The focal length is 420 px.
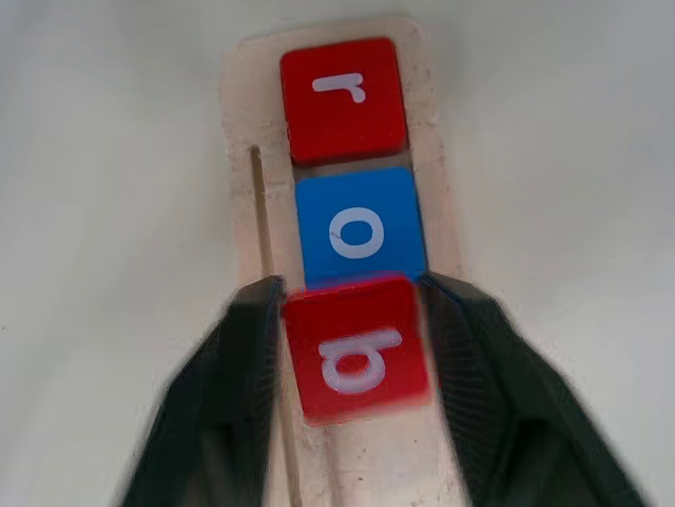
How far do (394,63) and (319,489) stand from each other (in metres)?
0.121

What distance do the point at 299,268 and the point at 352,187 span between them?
28 millimetres

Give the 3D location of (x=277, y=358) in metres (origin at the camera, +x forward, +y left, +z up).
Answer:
(0.084, 0.011, -0.021)

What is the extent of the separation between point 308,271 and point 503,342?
60 millimetres

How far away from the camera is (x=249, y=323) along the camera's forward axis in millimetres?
73

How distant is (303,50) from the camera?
0.121 m

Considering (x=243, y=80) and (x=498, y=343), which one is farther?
(x=243, y=80)

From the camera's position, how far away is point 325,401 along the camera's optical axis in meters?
0.105

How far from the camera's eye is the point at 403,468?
4.40 inches

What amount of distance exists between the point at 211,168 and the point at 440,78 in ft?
0.248

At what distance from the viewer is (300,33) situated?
0.126m

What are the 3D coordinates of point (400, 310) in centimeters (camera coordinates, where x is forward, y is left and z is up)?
(9.8, -1.6, -1.3)

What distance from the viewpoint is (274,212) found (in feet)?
0.399

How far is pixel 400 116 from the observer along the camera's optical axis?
117 mm

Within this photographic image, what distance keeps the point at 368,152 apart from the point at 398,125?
0.011 m

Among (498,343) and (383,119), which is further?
(383,119)

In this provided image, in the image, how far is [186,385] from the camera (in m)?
0.066

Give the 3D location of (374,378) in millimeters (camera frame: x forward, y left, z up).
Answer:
(105, -11, -32)

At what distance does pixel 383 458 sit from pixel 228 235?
78 millimetres

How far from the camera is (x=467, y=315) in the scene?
2.86 inches
